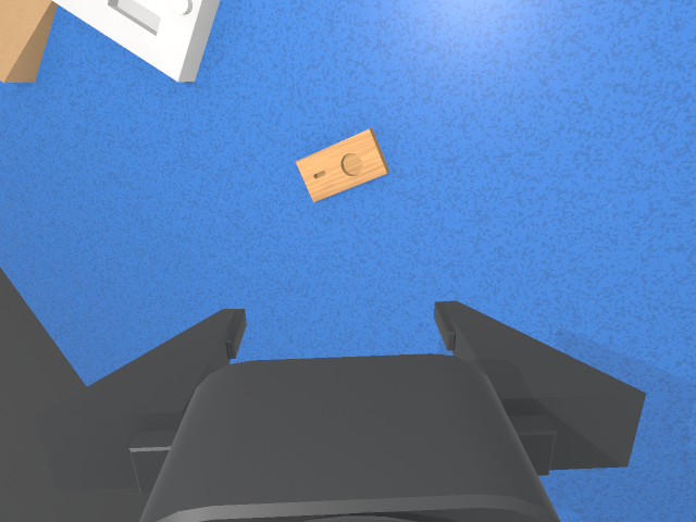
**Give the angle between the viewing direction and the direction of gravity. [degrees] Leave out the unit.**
29

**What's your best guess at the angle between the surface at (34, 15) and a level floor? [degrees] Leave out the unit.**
16

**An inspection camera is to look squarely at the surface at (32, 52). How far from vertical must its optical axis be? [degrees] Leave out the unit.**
90

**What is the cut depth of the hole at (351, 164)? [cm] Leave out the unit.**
0.7

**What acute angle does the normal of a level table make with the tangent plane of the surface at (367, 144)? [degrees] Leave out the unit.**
89

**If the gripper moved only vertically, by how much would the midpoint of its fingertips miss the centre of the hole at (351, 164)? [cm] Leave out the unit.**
9.4

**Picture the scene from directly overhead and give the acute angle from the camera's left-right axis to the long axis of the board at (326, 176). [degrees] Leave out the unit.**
25

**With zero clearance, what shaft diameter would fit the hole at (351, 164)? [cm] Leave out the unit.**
2.1

